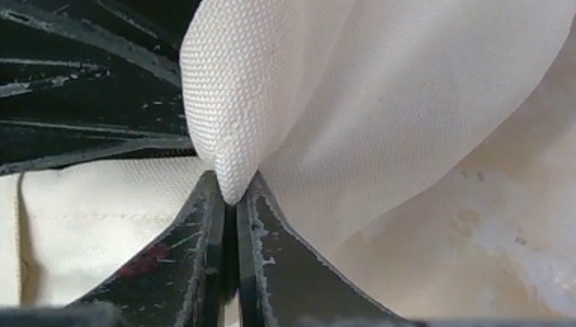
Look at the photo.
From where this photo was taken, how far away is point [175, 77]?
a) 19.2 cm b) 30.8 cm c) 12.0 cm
c
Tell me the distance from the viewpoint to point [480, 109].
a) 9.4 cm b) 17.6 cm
b
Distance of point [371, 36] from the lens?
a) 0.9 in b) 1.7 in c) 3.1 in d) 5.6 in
d
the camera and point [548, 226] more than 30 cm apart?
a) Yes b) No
b
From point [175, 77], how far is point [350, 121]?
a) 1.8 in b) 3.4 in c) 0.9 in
a
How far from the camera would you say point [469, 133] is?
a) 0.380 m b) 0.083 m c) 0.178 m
c
